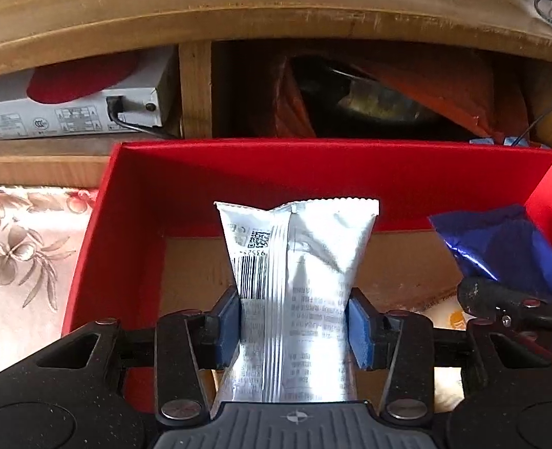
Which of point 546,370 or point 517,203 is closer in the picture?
point 546,370

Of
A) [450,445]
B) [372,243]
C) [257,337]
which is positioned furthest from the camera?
[372,243]

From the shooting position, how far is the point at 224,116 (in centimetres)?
26.8

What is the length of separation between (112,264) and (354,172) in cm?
13.4

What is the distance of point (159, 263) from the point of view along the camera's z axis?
0.218m

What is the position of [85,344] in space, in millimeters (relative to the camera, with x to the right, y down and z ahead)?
(-46, 29, 81)

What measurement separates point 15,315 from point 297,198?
18.9 cm

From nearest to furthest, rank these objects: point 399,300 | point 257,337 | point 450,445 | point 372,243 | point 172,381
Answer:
1. point 450,445
2. point 172,381
3. point 257,337
4. point 399,300
5. point 372,243

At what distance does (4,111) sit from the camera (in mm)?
226

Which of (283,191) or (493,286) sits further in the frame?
(283,191)

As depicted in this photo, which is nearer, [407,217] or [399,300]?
[399,300]

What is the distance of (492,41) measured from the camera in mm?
188

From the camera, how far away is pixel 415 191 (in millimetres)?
220

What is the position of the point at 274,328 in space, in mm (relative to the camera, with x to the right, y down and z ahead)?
(-1, 36, 130)

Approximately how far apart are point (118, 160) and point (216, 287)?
88 mm

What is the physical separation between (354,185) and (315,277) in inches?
3.63

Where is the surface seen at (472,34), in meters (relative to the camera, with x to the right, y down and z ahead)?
(0.115, -0.111, 0.183)

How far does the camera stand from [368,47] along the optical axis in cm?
28.4

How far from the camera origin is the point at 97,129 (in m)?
0.237

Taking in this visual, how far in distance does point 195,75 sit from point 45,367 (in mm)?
195

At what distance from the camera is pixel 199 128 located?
0.254 m

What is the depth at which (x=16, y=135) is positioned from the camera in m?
0.238

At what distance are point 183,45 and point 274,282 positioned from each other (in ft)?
0.504
